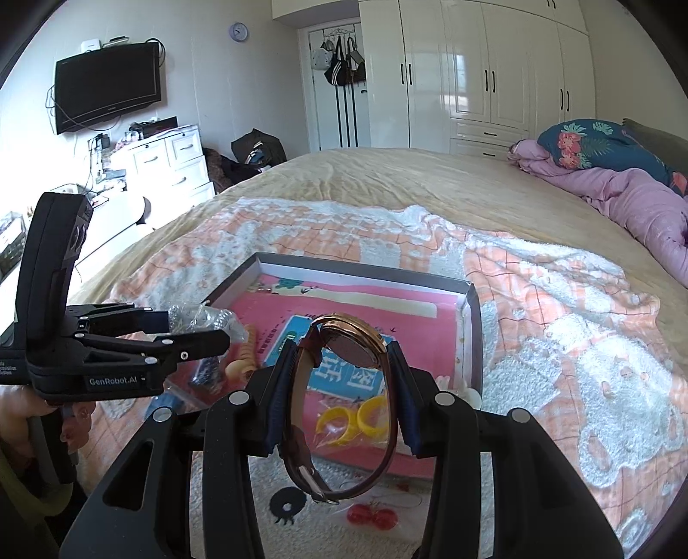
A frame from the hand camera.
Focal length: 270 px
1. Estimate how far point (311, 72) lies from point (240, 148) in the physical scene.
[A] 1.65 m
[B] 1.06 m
[A] 1.65 m
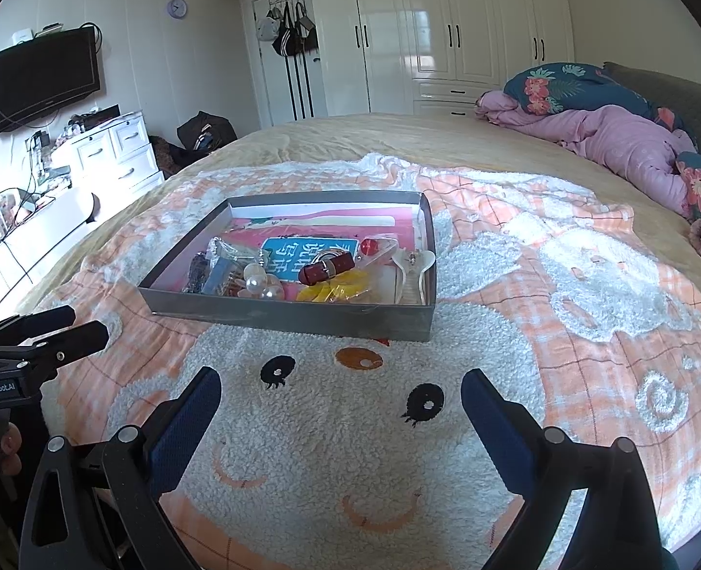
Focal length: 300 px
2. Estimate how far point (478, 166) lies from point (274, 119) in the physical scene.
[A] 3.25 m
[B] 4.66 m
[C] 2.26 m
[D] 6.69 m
[A] 3.25 m
